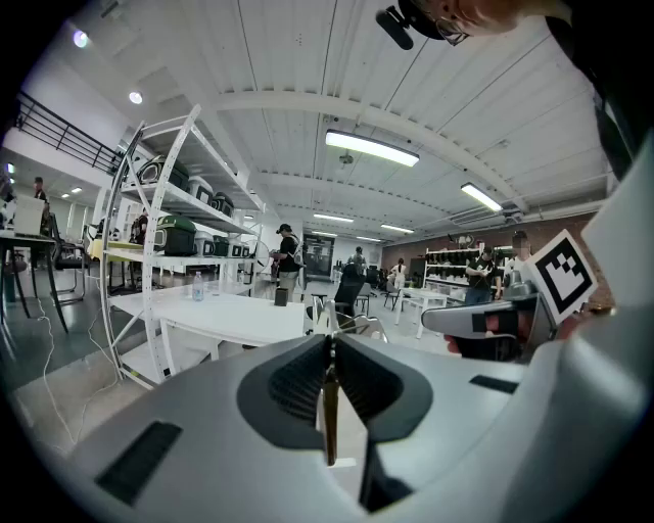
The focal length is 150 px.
Depth reading at point (x=204, y=159)? (in feet) No need to be exact. Spell it out.
Answer:
Three feet
Estimate how far point (x=455, y=302) lies from point (x=278, y=147) in the physical scene. (in feet) No need to be exact. Spell it out.
Answer:
Sixteen feet
Give the pixel coordinates of any worktop. If it isn't there, say 'None'.
Answer:
(x=225, y=311)
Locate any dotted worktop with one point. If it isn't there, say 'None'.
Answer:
None
